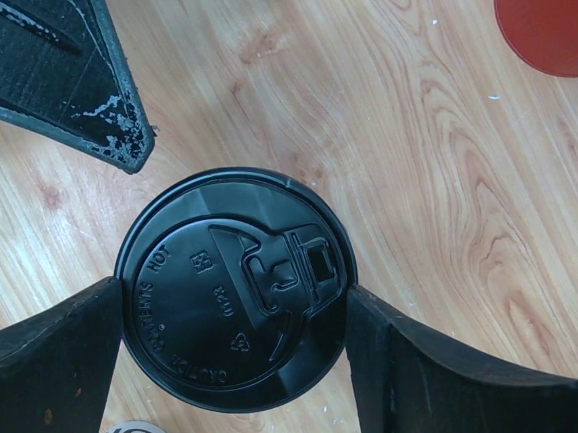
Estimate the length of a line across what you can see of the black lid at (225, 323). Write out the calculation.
Real size ≈ 8.2 cm
Endpoints: (209, 408), (256, 170)
Size in the image = √((256 - 209)² + (408 - 170)²) = 243 px
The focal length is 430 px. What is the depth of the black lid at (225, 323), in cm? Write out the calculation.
Distance from the camera = focal length · real size / size in the image = 430 · 8.2 / 243 = 14.5 cm
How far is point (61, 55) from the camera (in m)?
0.105
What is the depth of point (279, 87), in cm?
28.4
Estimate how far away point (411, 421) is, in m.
0.082
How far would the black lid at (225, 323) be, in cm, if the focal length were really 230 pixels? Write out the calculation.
Distance from the camera = focal length · real size / size in the image = 230 · 8.2 / 243 = 7.8 cm
